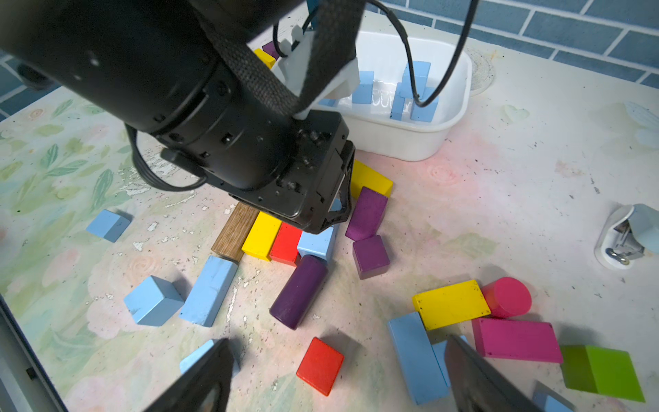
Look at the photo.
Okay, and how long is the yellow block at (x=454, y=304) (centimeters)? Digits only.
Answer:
6.0
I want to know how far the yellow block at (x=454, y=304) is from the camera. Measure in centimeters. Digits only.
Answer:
21.0
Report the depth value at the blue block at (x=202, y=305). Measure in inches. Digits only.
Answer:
8.8
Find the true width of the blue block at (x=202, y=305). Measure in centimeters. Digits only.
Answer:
3.2
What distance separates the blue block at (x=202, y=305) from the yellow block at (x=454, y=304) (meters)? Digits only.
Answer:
0.236
